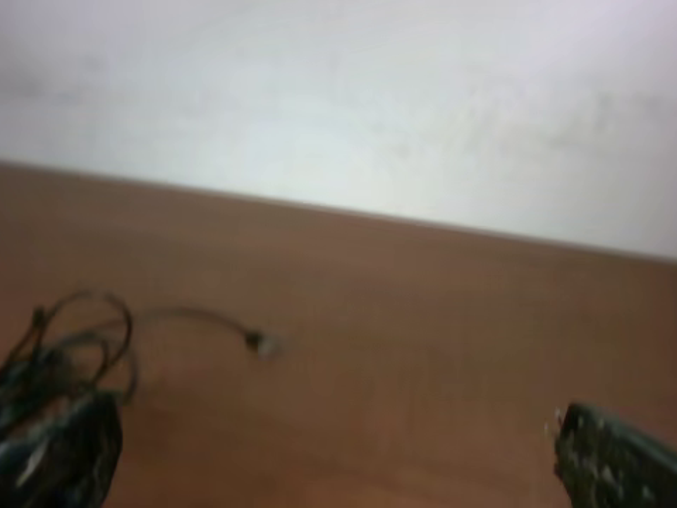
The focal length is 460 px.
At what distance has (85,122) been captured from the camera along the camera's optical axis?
705 millimetres

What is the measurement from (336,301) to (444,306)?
0.366 feet

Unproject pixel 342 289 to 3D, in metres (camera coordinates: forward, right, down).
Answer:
(0.489, 0.004, 0.038)

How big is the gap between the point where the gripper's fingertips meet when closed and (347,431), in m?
0.256

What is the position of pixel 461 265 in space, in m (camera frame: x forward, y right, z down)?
(0.541, 0.146, 0.014)

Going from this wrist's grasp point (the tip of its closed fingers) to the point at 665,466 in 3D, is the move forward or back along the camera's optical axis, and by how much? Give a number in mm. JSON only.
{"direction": "back", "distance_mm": 30}

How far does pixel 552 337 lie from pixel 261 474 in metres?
0.294

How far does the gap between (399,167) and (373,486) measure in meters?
0.425

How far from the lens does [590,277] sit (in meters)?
0.532

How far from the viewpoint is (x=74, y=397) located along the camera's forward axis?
0.348m

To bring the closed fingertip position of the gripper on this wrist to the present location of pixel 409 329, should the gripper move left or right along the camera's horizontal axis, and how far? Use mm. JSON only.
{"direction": "right", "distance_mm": 67}

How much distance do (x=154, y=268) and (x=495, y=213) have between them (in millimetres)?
437

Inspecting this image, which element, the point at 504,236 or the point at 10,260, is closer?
the point at 10,260

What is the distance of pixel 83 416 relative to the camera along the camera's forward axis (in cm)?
8.2

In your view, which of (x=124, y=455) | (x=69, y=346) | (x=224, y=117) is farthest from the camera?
(x=224, y=117)

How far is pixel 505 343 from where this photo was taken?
1.391ft

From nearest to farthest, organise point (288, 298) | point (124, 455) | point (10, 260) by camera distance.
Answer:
point (124, 455) < point (288, 298) < point (10, 260)

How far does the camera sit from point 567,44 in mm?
502

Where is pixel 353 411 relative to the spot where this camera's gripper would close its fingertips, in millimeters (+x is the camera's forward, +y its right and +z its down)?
(253, 10, 85)

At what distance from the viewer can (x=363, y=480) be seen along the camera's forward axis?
30.0 centimetres

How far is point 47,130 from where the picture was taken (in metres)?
0.730

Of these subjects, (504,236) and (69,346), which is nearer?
(69,346)

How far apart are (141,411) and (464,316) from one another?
30.1cm

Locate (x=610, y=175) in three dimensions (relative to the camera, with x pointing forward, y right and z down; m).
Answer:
(0.558, 0.336, -0.097)

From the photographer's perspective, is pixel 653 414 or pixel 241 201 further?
pixel 241 201

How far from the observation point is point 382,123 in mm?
596

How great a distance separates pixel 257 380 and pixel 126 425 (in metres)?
0.099
